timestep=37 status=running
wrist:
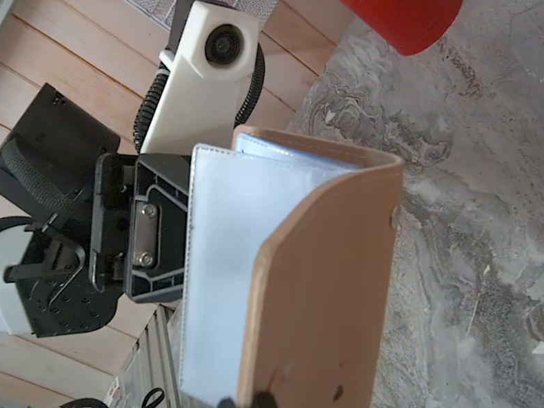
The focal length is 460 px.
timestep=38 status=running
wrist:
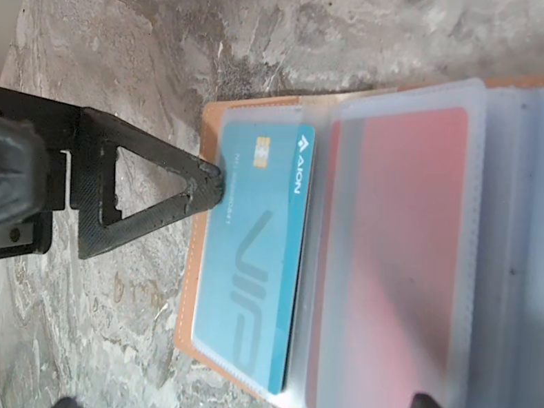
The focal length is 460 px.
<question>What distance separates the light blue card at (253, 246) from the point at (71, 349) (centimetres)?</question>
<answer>around 21.1cm</answer>
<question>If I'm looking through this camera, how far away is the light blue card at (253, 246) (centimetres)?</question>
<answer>around 17.5cm</answer>
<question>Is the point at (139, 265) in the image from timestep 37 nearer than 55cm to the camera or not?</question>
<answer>yes</answer>
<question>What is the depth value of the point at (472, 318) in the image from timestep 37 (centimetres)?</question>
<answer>around 33.6cm</answer>
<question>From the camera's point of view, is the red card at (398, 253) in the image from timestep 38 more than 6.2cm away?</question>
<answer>yes</answer>
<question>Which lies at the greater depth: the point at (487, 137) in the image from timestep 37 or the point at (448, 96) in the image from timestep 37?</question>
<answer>the point at (448, 96) in the image from timestep 37</answer>
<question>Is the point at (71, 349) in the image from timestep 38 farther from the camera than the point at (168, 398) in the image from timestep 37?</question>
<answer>no</answer>
